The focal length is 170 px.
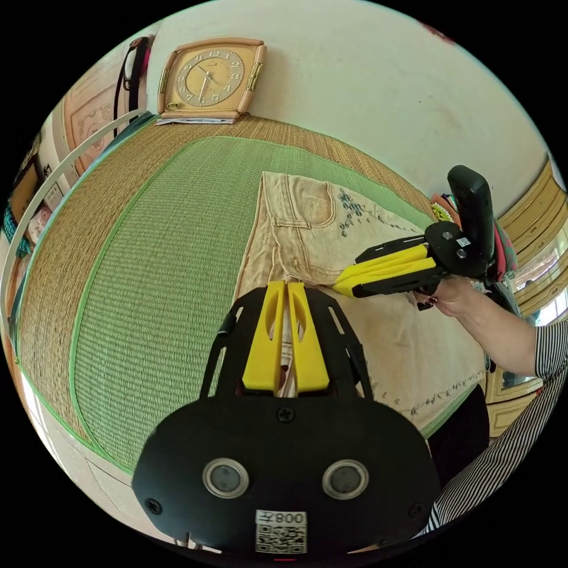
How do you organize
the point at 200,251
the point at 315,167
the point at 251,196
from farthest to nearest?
the point at 315,167 → the point at 251,196 → the point at 200,251

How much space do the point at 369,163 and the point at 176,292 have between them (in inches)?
31.10

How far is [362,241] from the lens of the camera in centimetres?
28.0

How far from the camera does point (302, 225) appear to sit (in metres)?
0.251

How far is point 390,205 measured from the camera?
41.4cm

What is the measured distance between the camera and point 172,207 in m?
0.208

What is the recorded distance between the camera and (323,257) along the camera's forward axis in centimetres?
23.9

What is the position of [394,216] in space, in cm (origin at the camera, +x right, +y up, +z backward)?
(28.8, 19.4, -36.2)

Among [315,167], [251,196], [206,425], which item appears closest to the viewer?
[206,425]

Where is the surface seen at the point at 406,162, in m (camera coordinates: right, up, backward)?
(0.598, 0.638, -0.550)

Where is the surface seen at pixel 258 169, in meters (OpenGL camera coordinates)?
(-0.060, 0.254, -0.294)

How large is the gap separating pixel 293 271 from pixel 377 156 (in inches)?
32.36

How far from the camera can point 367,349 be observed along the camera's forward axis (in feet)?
0.647

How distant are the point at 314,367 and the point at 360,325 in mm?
168

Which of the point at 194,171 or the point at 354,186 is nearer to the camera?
the point at 194,171

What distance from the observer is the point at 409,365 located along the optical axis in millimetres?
210

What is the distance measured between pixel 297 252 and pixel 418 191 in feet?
3.194

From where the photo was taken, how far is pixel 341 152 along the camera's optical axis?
0.471 meters

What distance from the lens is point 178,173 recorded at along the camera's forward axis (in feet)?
0.774

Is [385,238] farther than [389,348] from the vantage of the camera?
Yes

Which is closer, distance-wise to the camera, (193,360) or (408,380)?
(193,360)

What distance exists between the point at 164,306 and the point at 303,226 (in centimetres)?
22.5

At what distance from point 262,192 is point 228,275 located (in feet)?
0.559
